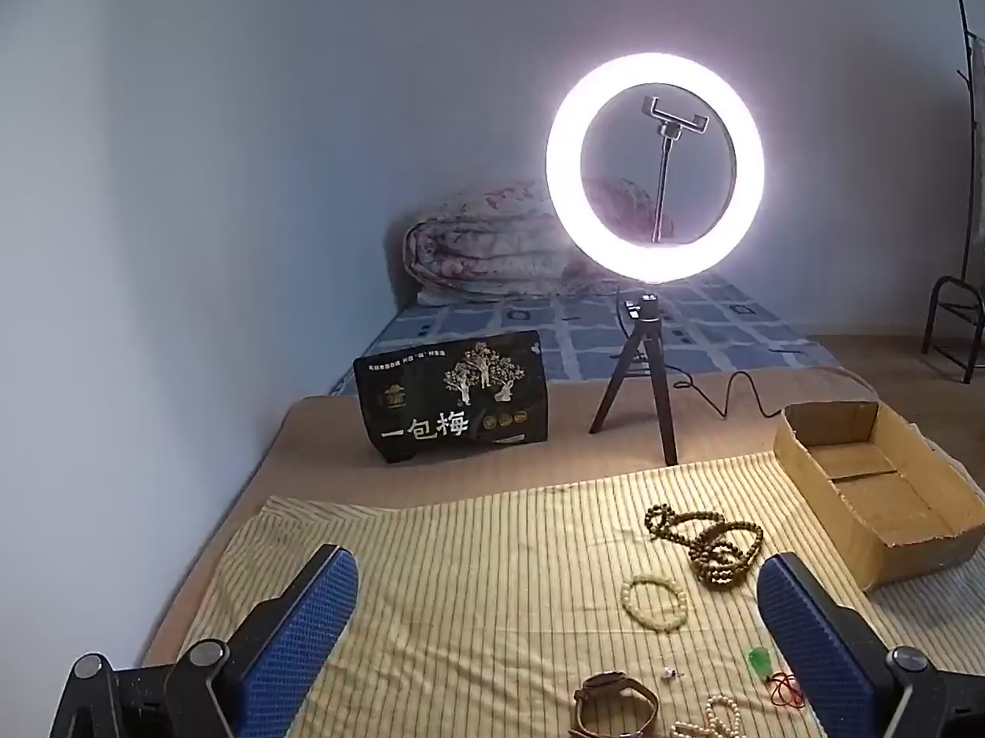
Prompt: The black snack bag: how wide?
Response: 12.4 cm

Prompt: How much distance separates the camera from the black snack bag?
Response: 59.0 cm

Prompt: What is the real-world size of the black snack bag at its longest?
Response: 23.1 cm

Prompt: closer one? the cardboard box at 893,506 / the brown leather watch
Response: The brown leather watch

